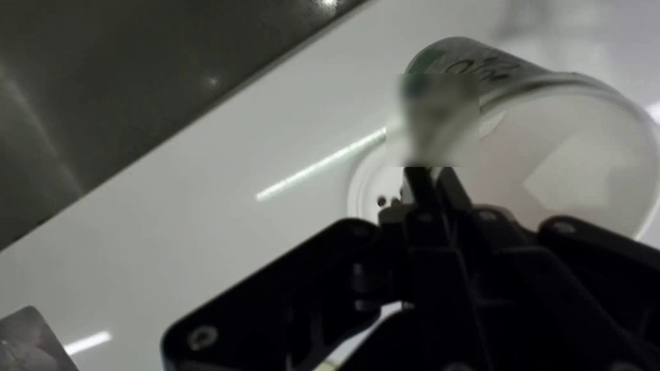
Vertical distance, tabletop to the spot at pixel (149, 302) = 0.000 m
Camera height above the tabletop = 0.350 m
